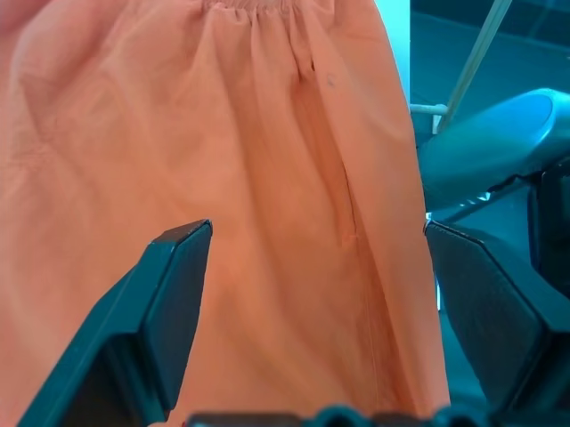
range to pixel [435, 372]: 14.1 cm
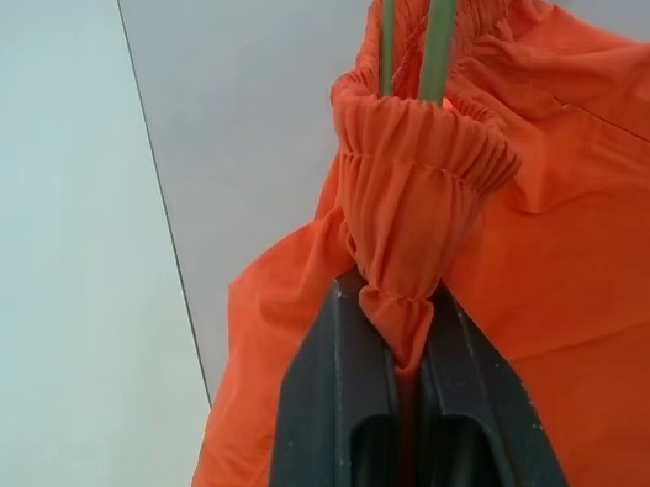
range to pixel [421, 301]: 7.1 cm
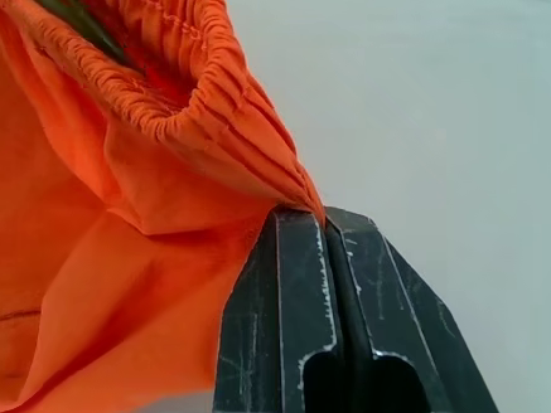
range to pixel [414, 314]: 6.4 cm
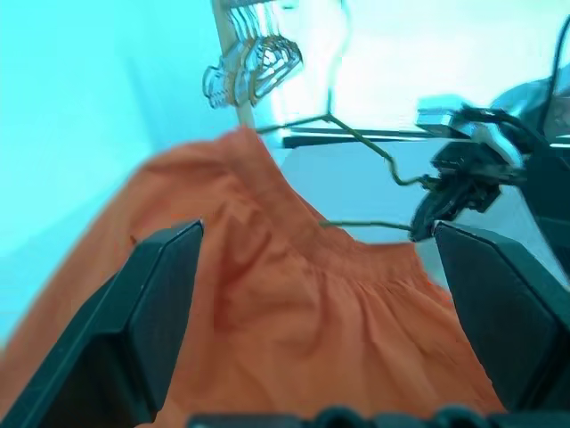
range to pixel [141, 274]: 7.0 cm
